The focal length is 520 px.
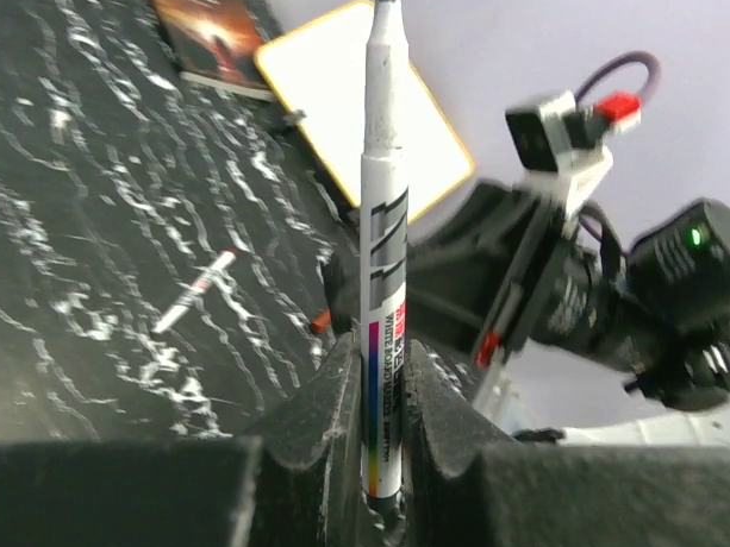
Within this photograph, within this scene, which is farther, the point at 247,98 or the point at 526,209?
the point at 247,98

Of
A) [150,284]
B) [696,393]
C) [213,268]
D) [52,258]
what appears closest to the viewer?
[696,393]

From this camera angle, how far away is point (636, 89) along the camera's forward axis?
676 millimetres

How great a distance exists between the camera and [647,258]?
0.920 feet

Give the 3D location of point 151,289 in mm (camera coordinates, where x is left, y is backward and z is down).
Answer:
(175, -432, 13)

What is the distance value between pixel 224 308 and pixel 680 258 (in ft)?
1.212

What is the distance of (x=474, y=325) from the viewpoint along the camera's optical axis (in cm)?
27.5

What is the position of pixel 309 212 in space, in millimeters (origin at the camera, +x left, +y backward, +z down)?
(70, -656, -77)

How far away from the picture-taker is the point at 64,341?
1.180 ft

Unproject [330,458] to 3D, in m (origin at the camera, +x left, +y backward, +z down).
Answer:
(0.004, -0.066, 0.024)

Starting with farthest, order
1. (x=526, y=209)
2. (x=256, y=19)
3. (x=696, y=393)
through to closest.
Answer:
(x=256, y=19)
(x=696, y=393)
(x=526, y=209)

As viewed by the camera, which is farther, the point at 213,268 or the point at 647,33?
the point at 647,33

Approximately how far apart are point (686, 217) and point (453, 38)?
58.7 cm

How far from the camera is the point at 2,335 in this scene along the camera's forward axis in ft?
1.088

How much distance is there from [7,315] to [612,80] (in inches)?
28.58

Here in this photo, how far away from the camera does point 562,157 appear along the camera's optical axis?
27.9 cm

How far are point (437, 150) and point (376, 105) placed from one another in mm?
694

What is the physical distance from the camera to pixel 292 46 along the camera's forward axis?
0.687m

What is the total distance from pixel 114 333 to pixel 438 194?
19.67 inches

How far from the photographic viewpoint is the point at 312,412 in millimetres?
88

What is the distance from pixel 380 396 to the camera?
11.8cm

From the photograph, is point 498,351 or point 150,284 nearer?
point 498,351

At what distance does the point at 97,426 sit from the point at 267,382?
159 millimetres
